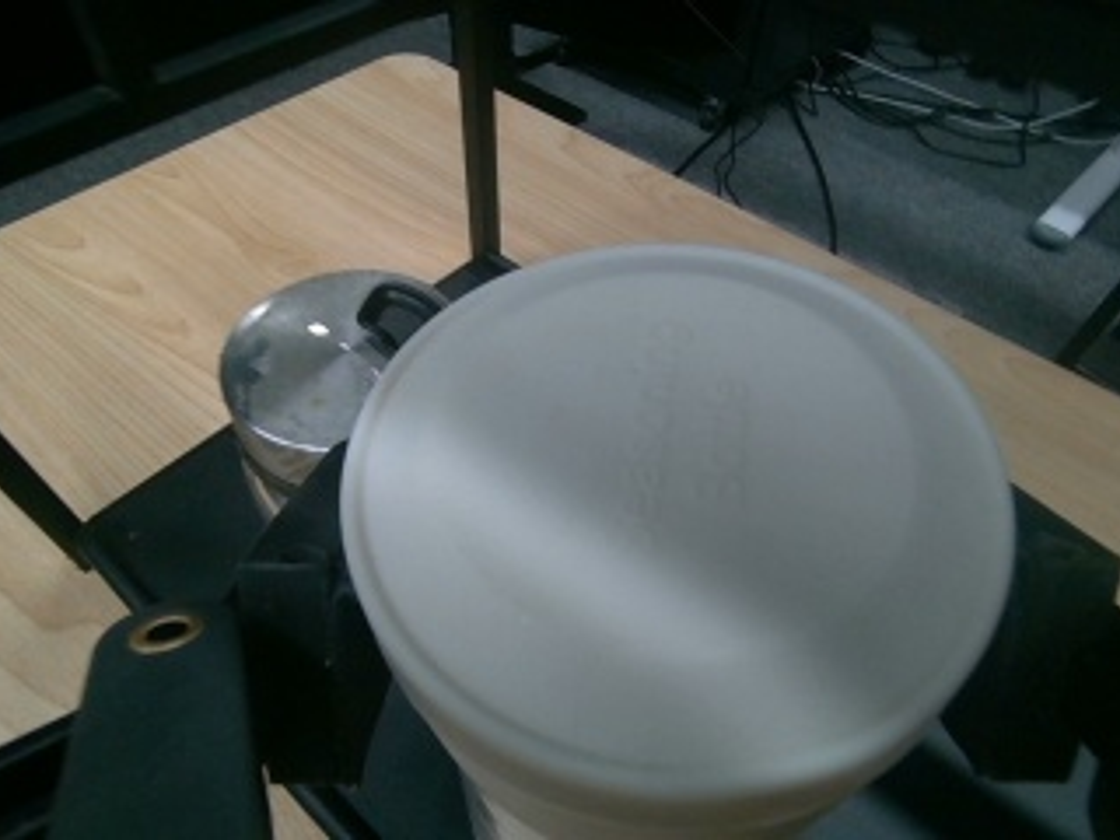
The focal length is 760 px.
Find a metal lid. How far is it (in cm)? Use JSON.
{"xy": [295, 358], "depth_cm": 15.7}
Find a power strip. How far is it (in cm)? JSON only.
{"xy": [1100, 166], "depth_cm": 167.6}
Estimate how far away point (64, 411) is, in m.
0.295
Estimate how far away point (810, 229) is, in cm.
155.1
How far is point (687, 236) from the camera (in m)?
0.388
